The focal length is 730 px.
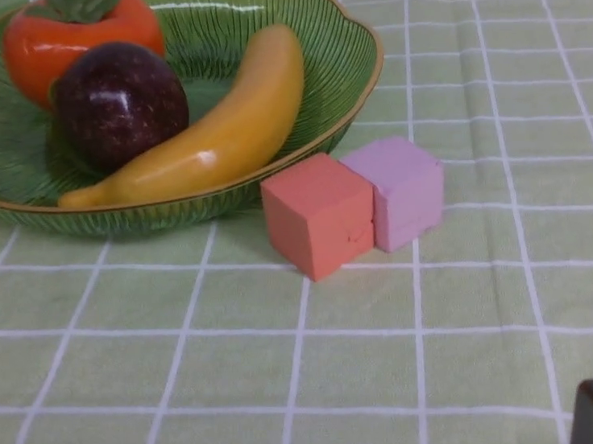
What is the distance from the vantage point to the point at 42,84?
38.6cm

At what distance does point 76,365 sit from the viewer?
29.2 cm

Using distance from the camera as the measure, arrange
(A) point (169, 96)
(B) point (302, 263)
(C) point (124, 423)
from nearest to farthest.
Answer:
(C) point (124, 423) → (B) point (302, 263) → (A) point (169, 96)

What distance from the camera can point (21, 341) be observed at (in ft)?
1.004

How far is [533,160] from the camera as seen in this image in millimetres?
367

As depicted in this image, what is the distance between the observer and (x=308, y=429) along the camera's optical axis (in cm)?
25.7

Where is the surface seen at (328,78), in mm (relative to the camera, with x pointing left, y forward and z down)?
(-19, 428, -83)

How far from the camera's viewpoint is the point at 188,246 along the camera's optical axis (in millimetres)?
342

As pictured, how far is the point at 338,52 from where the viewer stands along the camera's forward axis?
428 millimetres

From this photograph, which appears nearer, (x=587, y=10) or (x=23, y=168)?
(x=23, y=168)

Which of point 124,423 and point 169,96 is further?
point 169,96

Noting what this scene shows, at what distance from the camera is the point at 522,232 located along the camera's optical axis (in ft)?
1.073

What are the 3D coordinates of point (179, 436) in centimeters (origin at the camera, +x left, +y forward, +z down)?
(4.2, 26.0, 7.7)

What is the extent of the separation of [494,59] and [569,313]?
21.6 centimetres

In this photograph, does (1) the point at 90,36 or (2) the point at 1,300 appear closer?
(2) the point at 1,300

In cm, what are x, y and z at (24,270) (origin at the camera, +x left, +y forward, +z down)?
(12.3, 34.0, 2.2)

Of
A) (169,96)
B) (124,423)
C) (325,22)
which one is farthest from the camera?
(325,22)

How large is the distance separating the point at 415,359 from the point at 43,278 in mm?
172

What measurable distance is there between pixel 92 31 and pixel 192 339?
181mm

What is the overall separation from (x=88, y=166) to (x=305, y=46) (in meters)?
0.149

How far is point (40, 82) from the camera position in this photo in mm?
386

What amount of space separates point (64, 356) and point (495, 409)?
6.69 inches

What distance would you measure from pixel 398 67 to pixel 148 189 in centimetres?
19.3
